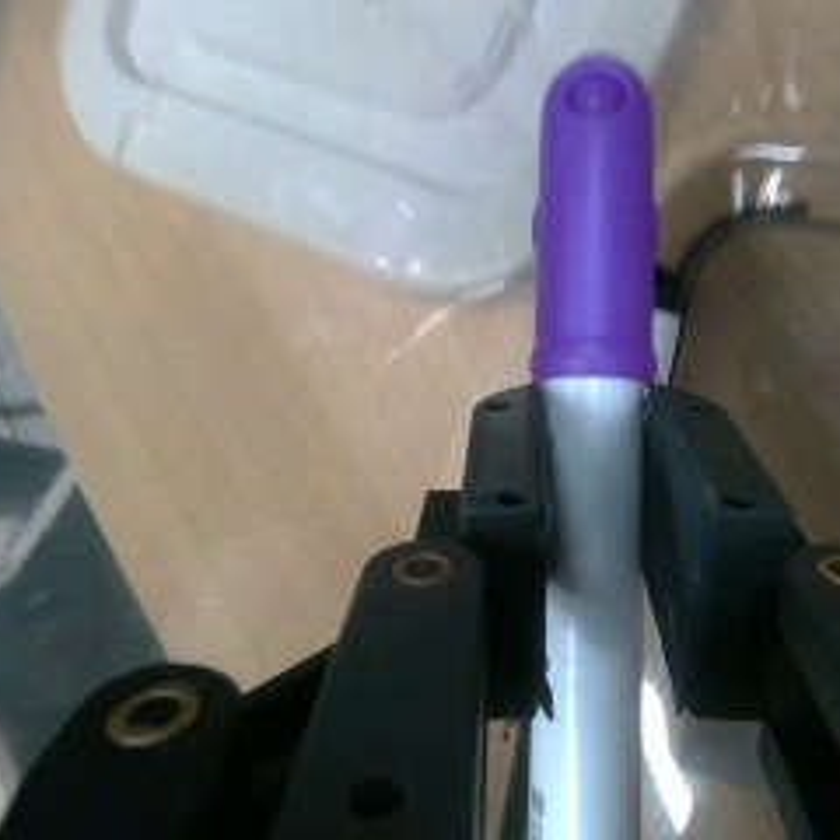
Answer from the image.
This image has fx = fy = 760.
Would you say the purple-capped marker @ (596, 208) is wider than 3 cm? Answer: no
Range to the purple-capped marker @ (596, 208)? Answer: 11 cm
